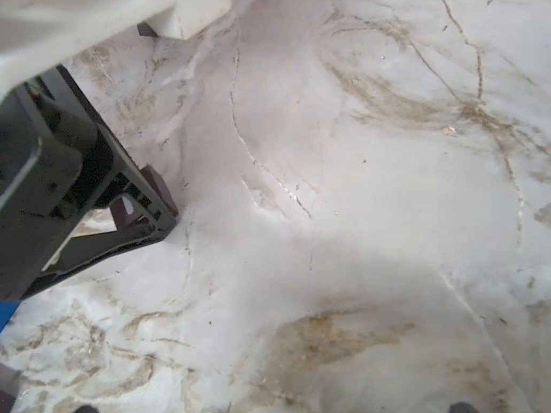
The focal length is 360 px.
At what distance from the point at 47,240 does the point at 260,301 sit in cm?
8.9

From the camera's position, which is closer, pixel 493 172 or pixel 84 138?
pixel 84 138

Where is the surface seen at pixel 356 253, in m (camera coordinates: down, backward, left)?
(0.020, -0.162, -0.036)

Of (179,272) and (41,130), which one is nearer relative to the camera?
(41,130)

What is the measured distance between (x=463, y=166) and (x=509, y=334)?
69 mm

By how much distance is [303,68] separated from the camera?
0.22 metres

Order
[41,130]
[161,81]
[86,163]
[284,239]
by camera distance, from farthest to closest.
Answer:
1. [161,81]
2. [284,239]
3. [86,163]
4. [41,130]

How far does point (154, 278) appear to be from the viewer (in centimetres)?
18.7

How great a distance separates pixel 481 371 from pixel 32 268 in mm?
156

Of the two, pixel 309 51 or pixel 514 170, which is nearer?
pixel 514 170

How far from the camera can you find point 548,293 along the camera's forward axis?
13.4 cm

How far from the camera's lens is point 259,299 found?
165 millimetres

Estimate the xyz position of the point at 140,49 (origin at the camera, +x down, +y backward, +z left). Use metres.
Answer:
(-0.110, -0.278, 0.102)

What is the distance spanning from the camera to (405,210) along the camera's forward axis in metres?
0.16

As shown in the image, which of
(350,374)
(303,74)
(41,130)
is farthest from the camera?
(303,74)

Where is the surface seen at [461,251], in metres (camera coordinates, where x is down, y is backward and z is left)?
(0.018, -0.149, -0.077)

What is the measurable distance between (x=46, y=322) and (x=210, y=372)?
10.4 centimetres

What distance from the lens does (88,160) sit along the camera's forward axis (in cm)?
11.9

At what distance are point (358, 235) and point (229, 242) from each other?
6.4 cm

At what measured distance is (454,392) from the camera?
0.422 feet

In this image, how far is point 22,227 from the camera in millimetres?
100

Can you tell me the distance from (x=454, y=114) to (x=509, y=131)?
25mm

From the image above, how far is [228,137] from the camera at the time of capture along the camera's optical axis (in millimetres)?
214
